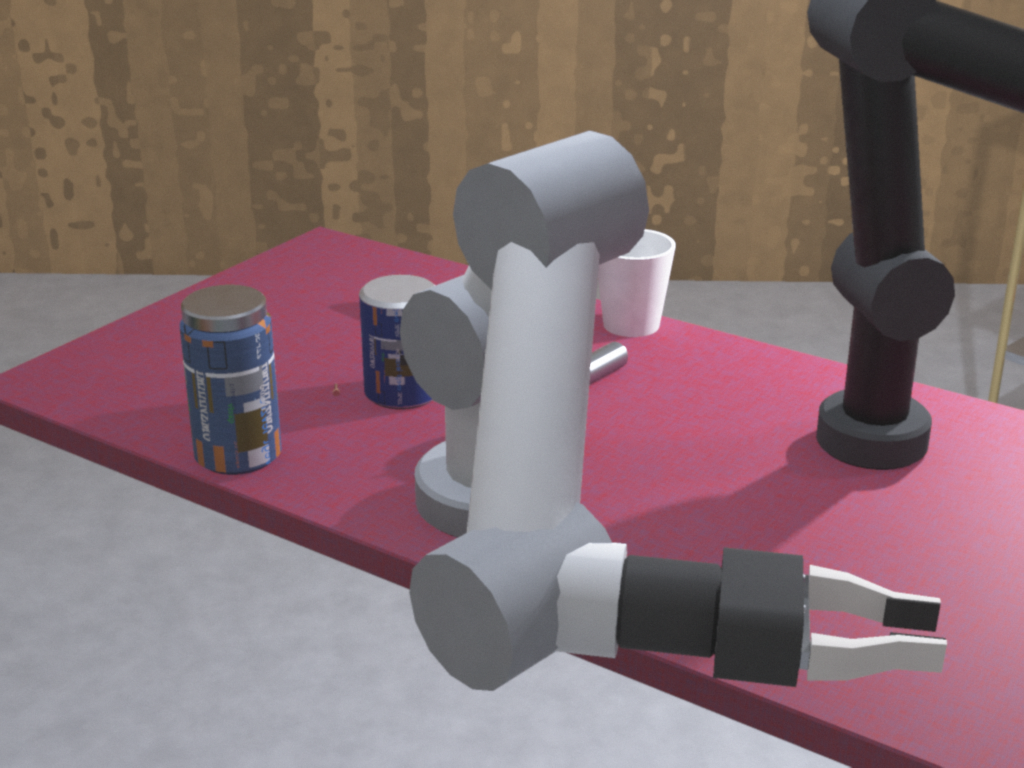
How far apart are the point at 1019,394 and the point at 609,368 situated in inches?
82.54

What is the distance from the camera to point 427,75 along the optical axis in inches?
143.22

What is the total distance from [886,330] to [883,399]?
7.6 cm

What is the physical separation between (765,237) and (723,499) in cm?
261.6

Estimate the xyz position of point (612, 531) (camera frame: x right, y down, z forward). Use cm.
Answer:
(8.2, 12.1, 122.6)

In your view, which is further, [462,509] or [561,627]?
[462,509]

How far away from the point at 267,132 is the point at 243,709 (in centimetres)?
178.8

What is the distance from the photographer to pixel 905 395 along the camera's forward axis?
1.308m

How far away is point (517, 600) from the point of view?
94.4 centimetres

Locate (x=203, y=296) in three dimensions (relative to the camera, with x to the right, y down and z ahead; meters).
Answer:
(-0.262, -0.074, 1.275)

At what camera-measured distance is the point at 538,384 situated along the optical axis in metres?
1.015

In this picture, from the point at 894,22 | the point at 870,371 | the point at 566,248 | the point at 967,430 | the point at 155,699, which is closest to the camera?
the point at 566,248

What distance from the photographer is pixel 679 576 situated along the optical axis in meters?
0.970

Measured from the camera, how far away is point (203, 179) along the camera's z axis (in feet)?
12.390

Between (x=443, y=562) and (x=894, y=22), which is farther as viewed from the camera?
(x=894, y=22)

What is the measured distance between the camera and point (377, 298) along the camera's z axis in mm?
1375

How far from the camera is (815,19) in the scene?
46.70 inches
